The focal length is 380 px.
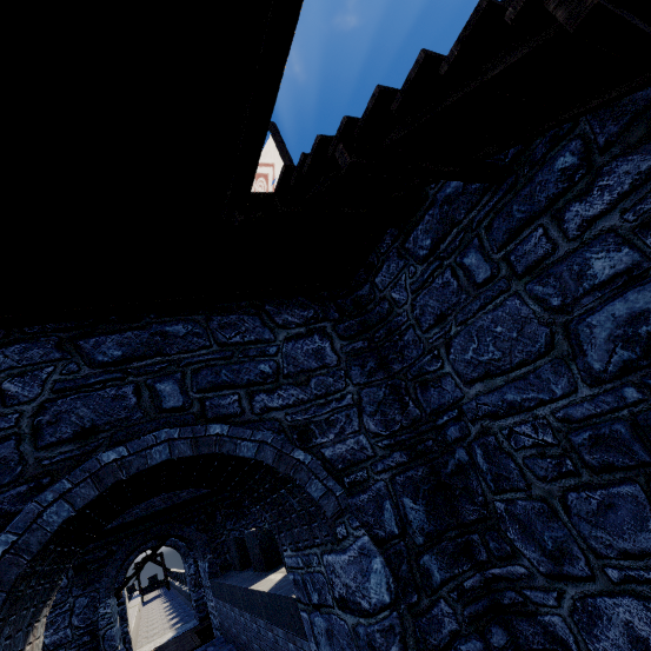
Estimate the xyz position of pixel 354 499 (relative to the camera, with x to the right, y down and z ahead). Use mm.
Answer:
(331, 1963, 4196)

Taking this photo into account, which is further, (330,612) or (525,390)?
(330,612)

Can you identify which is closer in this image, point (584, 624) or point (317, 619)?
point (584, 624)

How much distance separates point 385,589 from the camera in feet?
11.8

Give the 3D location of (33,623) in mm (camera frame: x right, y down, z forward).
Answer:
(-2900, 2968, 3826)

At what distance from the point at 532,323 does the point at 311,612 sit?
4.48 meters

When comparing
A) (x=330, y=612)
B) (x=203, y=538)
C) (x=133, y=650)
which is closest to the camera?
(x=330, y=612)

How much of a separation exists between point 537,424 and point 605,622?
175 centimetres

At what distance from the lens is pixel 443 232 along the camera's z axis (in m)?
4.11

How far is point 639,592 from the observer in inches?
115

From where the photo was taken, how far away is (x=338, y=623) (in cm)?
411

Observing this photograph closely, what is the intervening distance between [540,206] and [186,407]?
391cm

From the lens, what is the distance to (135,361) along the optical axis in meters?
4.09

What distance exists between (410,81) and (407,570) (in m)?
4.47

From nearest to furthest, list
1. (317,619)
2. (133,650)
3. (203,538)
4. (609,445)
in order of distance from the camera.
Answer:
(609,445) → (317,619) → (203,538) → (133,650)

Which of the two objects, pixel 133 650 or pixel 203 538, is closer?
pixel 203 538

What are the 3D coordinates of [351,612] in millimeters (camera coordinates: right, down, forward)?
(264, 2934, 3796)

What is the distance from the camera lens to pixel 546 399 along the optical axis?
132 inches

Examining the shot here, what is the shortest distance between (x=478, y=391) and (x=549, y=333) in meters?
1.04

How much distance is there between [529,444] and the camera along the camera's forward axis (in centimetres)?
357

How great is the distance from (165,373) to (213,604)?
12533 millimetres

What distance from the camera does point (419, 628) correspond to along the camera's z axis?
149 inches

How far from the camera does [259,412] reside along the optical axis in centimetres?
431
